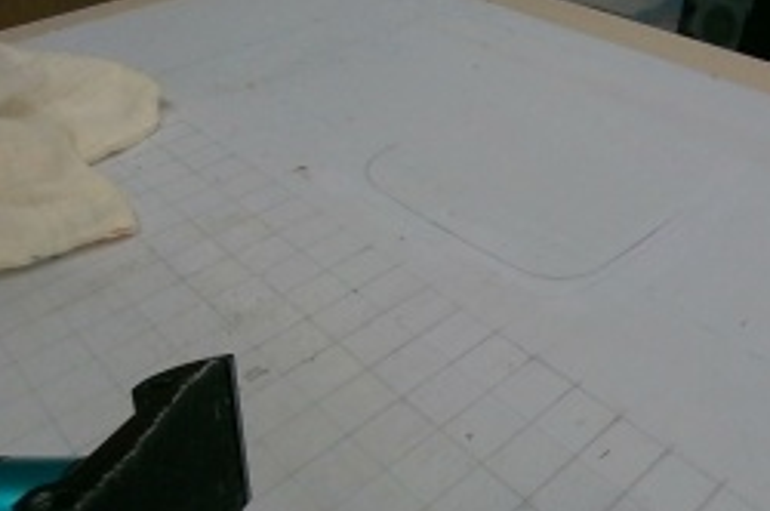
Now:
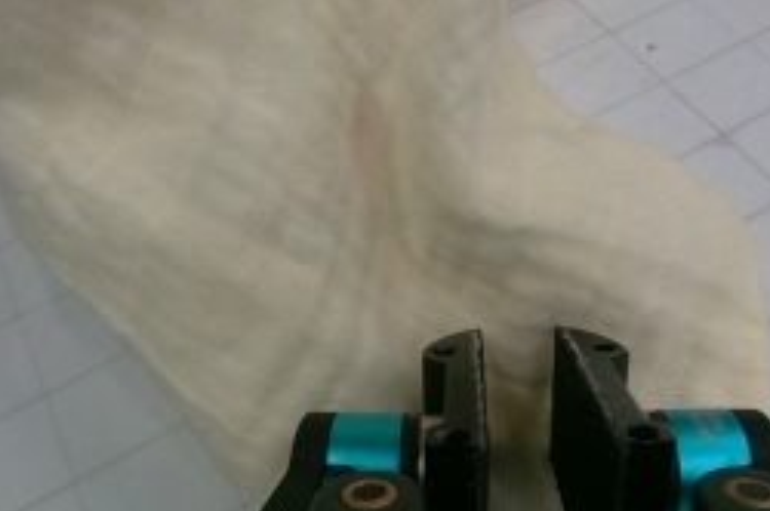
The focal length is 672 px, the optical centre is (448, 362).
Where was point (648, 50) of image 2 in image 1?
[467, 439]
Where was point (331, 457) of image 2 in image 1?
on the gripper
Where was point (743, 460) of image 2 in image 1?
on the gripper
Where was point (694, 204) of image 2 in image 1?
out of view
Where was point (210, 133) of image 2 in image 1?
out of view
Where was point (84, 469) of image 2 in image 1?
out of view
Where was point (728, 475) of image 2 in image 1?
on the gripper
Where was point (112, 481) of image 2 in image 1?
out of view
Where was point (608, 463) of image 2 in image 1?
on the gripper
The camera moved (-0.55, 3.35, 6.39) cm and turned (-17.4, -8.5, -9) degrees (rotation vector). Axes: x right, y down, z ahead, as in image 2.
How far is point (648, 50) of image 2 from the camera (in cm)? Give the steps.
Same point in image 1: (467, 439)
Lens distortion: small
Without the rotation = (467, 439) rotated by (17.4, 8.5, 9) degrees = (573, 243)
Shift in y = 243 - 50 = 193 px
Pixels from centre = 243 - 362 = -119 px
Depth = (focal length * move down - pixels from centre * move ahead) / shift = (672 * 3.35 - (-119) * 6.39) / 193 = (2251.2 - (-760.41)) / 193 = 3011.61 / 193 = 15.6 cm
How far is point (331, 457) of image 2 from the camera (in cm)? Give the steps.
Same point in image 1: it moves with the camera, so can't triangulate
Depth by eye ~ 8.0 cm
